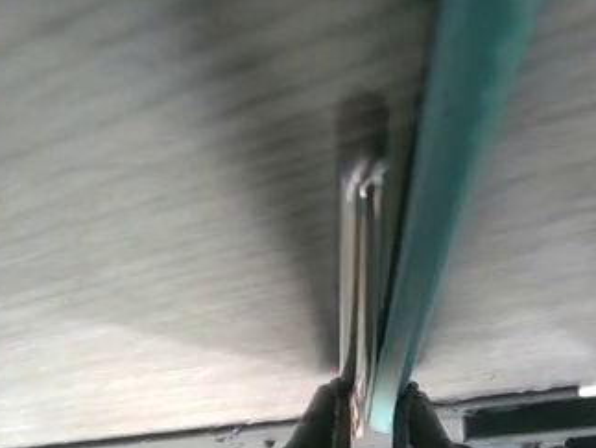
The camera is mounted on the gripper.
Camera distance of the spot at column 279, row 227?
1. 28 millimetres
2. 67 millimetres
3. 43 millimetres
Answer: 2. 67 millimetres
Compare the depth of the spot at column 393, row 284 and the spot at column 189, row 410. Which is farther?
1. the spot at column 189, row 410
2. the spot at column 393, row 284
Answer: 1. the spot at column 189, row 410
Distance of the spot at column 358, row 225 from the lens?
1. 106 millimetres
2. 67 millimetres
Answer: 2. 67 millimetres
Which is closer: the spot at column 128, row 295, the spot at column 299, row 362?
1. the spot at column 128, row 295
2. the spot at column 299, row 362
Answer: 1. the spot at column 128, row 295
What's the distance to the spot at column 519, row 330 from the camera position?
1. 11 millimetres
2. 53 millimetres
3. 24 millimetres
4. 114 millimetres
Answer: 4. 114 millimetres
